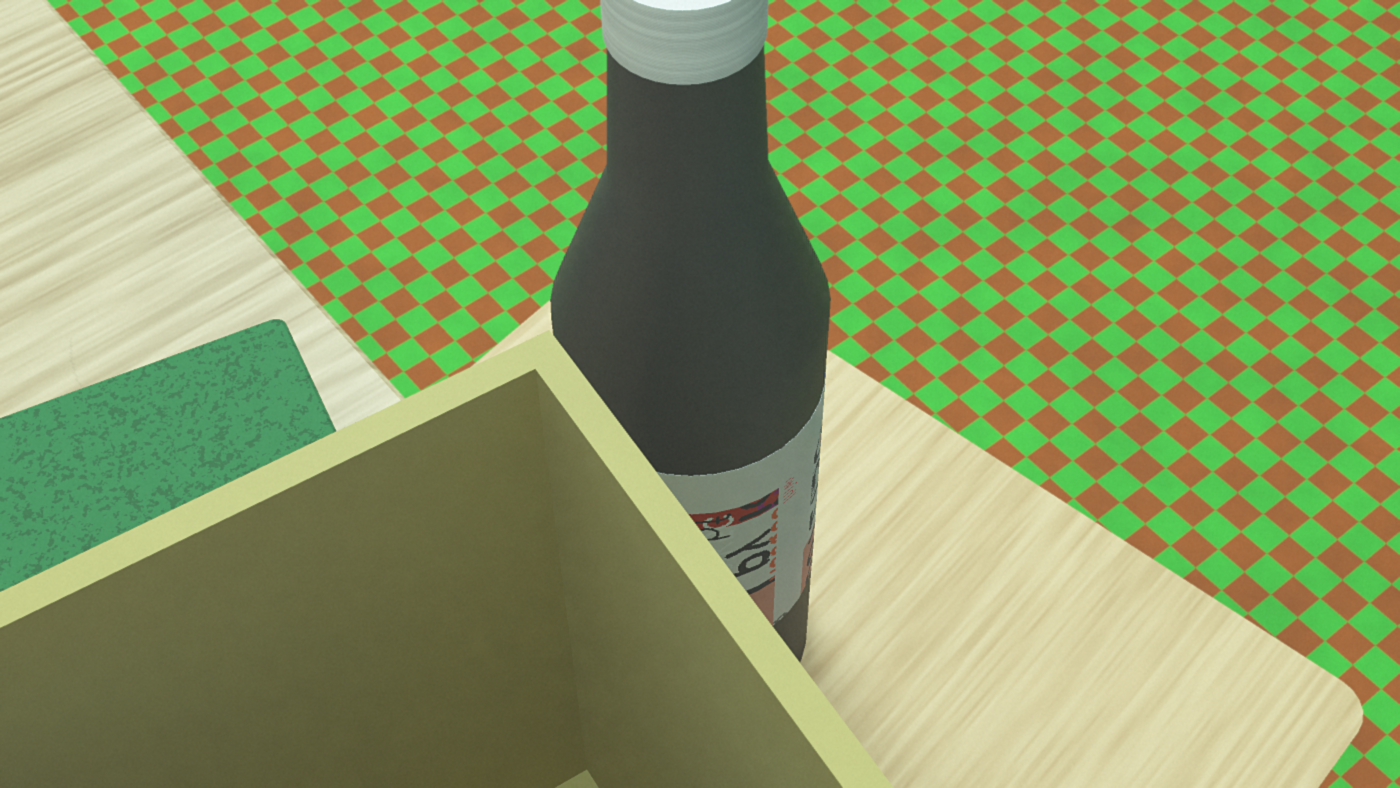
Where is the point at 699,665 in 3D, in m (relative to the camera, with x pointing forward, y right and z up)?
(0.336, 0.000, -0.049)

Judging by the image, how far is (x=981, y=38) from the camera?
170.8 centimetres

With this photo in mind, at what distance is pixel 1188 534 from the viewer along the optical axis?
1.38 metres

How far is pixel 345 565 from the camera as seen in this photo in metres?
0.35

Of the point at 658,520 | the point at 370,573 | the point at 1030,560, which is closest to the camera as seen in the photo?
the point at 658,520

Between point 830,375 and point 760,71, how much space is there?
0.23m

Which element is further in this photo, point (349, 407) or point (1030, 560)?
point (349, 407)

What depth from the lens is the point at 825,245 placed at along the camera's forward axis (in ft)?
5.10

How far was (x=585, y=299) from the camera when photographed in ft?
1.24

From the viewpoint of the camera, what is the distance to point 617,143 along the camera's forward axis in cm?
34.8

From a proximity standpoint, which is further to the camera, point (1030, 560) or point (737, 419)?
point (1030, 560)

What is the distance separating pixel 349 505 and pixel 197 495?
159 millimetres

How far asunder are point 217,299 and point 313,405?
0.09 meters

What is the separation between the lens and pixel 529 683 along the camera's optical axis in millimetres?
428

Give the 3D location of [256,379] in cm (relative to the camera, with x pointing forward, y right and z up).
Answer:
(51.0, -12.2, 0.4)

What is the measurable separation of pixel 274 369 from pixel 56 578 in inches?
7.79

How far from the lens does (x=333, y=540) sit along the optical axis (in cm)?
34.7

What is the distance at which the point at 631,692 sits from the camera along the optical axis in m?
0.39

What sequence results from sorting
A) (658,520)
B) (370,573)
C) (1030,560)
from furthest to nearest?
(1030,560)
(370,573)
(658,520)

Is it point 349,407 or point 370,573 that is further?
point 349,407

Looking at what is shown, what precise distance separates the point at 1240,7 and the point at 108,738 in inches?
61.80

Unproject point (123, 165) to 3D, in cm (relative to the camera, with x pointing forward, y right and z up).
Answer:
(61.5, -19.1, 7.6)

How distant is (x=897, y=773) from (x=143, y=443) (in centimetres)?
21.8
